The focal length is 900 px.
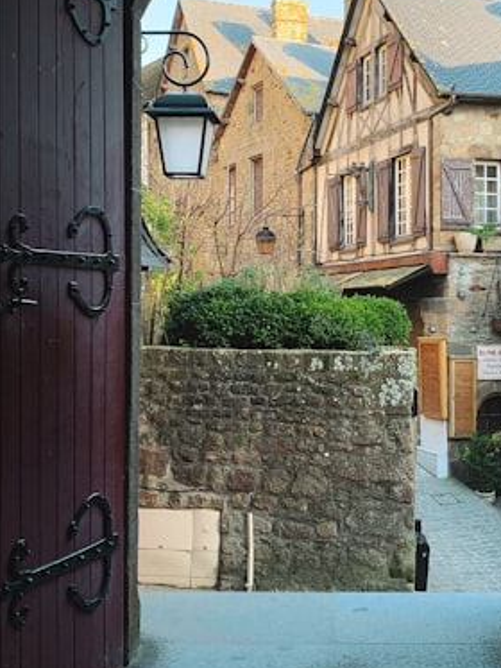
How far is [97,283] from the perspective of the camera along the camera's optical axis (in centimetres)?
313

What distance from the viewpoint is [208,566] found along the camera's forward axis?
6.87 m

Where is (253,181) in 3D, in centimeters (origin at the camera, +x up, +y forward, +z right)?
(357, 2103, 7)

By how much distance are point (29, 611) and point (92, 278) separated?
1063 millimetres

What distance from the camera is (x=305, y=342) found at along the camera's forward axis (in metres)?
7.06

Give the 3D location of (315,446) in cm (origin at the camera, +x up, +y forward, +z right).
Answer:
(-83, 672, 49)

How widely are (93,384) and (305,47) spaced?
19290 millimetres

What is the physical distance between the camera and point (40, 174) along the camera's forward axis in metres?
2.78

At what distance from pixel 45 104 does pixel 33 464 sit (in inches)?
43.2

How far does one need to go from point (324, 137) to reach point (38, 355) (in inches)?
629

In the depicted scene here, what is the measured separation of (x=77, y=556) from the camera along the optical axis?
3026 mm

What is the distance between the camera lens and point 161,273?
27.4 feet

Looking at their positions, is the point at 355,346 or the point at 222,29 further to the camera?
the point at 222,29

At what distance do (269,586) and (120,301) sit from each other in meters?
4.00

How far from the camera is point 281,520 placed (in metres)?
6.73

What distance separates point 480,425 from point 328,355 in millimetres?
8673

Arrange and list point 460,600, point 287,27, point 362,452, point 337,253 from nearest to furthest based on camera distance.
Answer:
point 460,600 → point 362,452 → point 337,253 → point 287,27

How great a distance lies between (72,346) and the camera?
2989 millimetres

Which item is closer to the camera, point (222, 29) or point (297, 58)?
point (297, 58)

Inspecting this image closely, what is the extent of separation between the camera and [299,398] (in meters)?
6.72

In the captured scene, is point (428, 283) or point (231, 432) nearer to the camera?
point (231, 432)

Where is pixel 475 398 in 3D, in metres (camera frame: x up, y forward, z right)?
(-1.02, 14.35, 3.60)

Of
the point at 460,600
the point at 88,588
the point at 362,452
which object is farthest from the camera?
the point at 362,452
